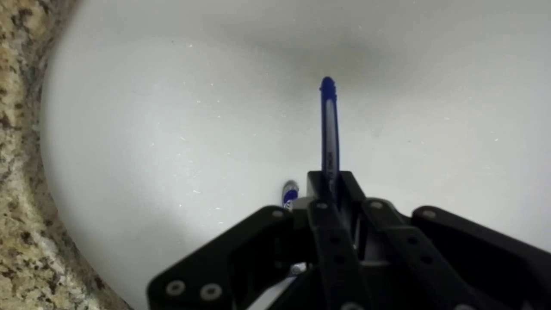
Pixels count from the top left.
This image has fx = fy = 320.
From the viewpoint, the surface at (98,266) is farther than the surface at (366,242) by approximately 0.10 meters.
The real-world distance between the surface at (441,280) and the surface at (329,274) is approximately 0.03 meters.
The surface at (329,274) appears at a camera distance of 0.08 meters.
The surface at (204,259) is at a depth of 0.09 meters.
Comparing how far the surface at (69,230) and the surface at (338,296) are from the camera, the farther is the surface at (69,230).
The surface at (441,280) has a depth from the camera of 0.08 meters.
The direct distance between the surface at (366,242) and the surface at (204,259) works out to 0.07 meters.
